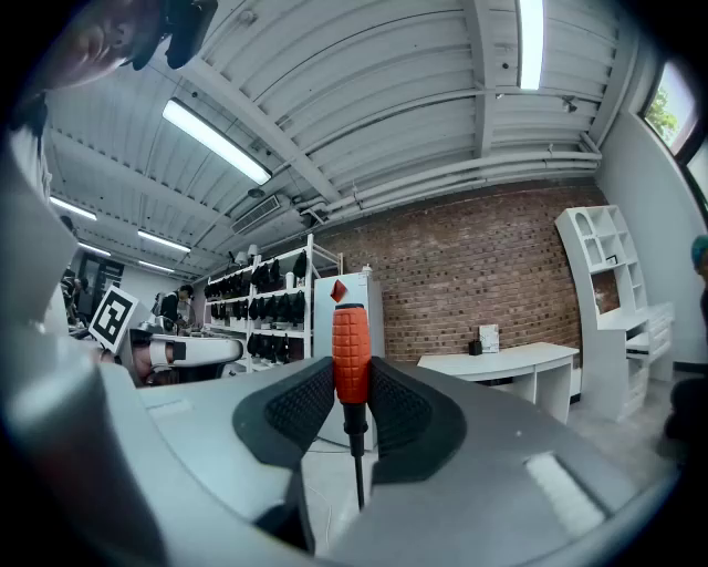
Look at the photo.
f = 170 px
Input: Tell me the distance between the camera and pixel [424, 244]. Measure in feet.
Output: 6.0 feet
Input: Find the depth of pixel [311, 223]. Measure in feet.
Output: 8.5 feet
Input: So which is further, pixel [224, 219] or pixel [308, 140]?
Output: pixel [224, 219]
Input: What's the depth of pixel [388, 278] in this frame? Measure in feet.
Output: 6.3 feet
Input: Work out how far pixel [262, 351] is from the camera's viewpoint. Measure in feet.
Output: 5.2 feet
Input: What's the camera's distance to pixel [354, 270]? Measure in feet.
Output: 7.1 feet
